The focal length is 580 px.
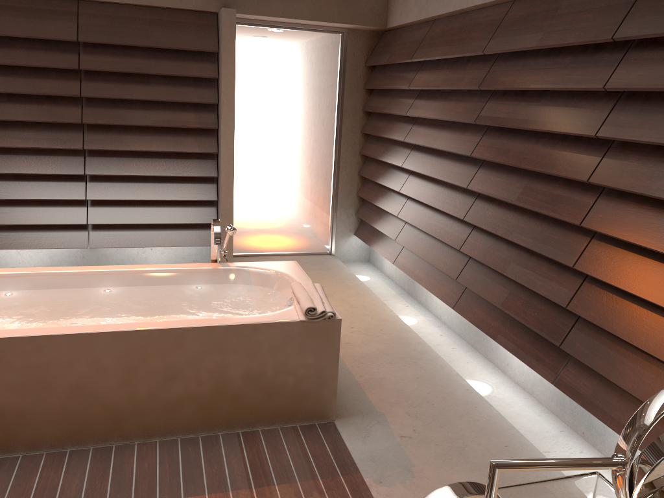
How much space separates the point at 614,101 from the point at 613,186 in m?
0.38

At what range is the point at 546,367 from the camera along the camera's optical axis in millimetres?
2740

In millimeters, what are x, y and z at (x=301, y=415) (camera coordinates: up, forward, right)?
(-745, 2575, -135)

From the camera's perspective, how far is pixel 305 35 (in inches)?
190

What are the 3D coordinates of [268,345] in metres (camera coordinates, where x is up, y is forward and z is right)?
(-0.41, 2.44, -0.27)

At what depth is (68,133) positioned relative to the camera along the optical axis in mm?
4244

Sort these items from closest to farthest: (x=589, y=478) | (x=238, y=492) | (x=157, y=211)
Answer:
(x=589, y=478)
(x=238, y=492)
(x=157, y=211)

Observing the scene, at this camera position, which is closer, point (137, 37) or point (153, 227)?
point (137, 37)

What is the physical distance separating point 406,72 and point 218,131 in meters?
1.51

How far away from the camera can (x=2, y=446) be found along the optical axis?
7.33ft

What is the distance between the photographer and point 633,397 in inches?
90.7

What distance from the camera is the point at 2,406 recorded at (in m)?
2.20

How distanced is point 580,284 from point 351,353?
1.34 meters

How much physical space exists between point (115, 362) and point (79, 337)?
0.56ft

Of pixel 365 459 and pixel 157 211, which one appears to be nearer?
pixel 365 459

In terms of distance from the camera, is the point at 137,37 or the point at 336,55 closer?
the point at 137,37

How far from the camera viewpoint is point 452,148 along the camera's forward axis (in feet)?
11.6

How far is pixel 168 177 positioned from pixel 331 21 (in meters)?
1.79

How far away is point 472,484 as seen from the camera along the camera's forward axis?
73 cm

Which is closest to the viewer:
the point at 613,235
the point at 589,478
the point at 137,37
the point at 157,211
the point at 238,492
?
the point at 589,478

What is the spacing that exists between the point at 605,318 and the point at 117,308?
2.15 m

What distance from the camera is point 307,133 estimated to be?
505cm

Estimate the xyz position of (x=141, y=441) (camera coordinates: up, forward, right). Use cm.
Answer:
(-80, 239, -79)
